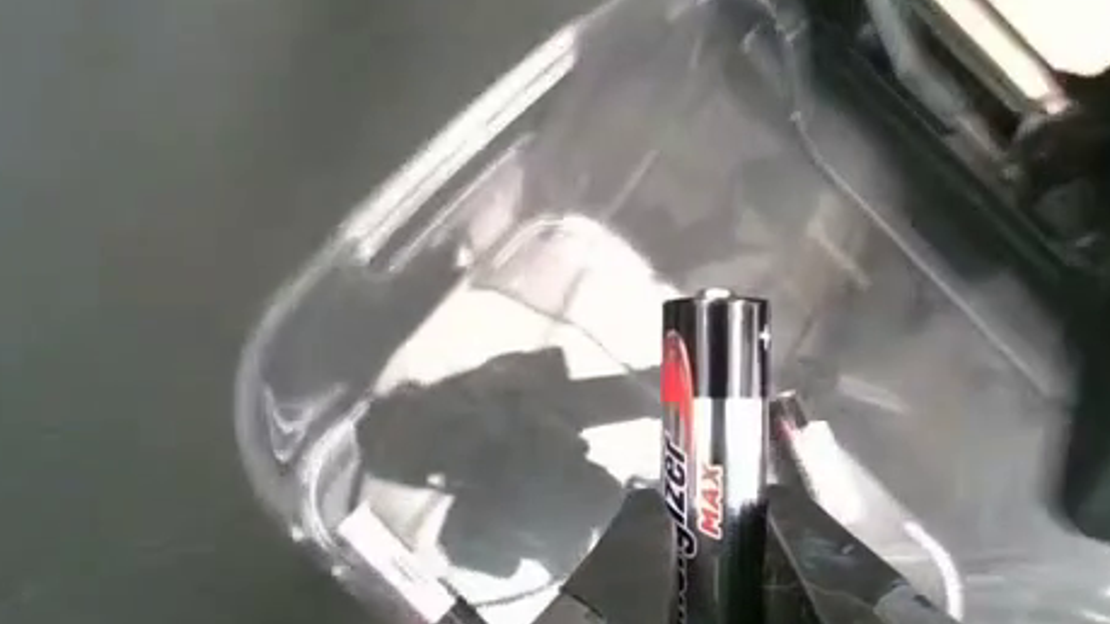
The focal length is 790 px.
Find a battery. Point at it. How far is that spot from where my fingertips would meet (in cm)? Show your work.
Where the fingertips would meet: at (683, 529), depth ≈ 10.9 cm
Battery: at (717, 320), depth ≈ 10.6 cm
Forward = object depth - fingertip depth = 10.6 - 10.9 = -0.3 cm
Right of the fingertips ≈ 0.4 cm
Down from the fingertips ≈ -2.9 cm
Straight-line distance = sqrt(forward^2 + right^2 + down^2) = sqrt((-0.3)^2 + 0.4^2 + (-2.9)^2) = 2.9 cm
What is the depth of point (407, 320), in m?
0.254
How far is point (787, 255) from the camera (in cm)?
31.5
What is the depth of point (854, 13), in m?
0.337
